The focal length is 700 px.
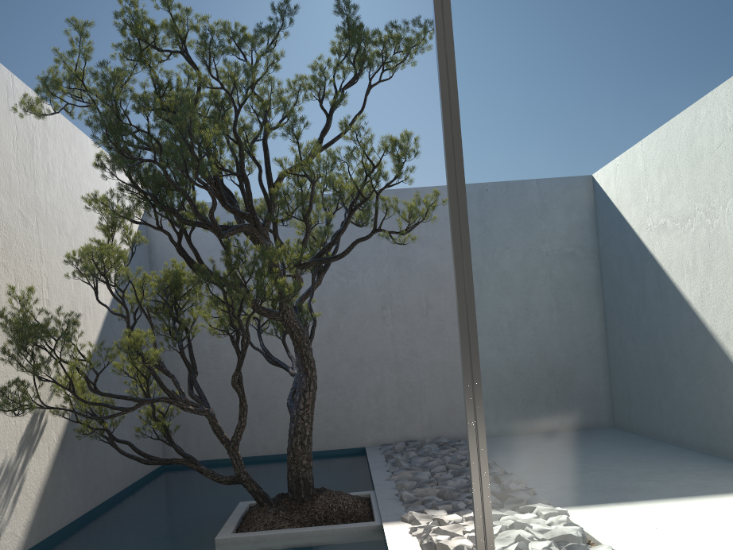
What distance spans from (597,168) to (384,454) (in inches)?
213

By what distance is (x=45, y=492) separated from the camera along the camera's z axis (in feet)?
14.6

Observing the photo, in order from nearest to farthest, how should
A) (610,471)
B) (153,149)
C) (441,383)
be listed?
(610,471) → (153,149) → (441,383)

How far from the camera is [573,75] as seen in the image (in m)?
1.78

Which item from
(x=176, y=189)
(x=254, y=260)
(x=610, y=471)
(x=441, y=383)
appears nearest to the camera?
(x=610, y=471)

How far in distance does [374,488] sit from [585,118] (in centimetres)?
411

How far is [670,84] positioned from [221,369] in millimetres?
6292

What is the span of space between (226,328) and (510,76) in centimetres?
282

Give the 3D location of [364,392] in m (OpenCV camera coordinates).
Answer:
(-0.02, 1.26, 7.48)

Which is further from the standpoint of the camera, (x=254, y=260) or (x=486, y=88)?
(x=254, y=260)

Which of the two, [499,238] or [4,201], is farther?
[4,201]

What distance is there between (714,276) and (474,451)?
732mm

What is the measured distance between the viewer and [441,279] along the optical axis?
7.64 metres

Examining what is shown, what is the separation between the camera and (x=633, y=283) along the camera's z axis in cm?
173

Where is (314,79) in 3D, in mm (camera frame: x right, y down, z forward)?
(-294, -1098, 4071)

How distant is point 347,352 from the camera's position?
7.52m

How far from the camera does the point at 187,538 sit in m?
4.28

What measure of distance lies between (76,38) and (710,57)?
11.3 feet

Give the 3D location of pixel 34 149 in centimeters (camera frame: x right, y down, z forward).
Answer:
(-226, -85, 487)

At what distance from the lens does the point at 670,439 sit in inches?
66.7

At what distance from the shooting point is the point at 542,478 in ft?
5.49

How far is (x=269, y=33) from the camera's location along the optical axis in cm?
437

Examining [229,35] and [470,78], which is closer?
[470,78]
